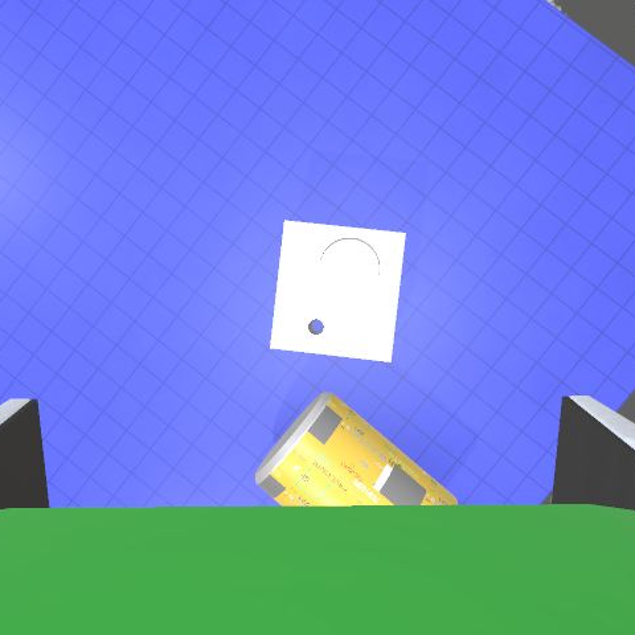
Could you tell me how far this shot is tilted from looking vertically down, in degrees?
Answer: 2°.
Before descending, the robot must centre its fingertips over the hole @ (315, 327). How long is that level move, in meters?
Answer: 0.02 metres.
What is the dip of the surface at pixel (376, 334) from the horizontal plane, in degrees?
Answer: 0°.
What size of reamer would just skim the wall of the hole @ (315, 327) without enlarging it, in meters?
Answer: 0.01 metres.
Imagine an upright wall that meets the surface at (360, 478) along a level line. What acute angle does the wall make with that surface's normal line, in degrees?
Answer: 22°.
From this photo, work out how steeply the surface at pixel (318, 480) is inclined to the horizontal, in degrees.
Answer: 4°.
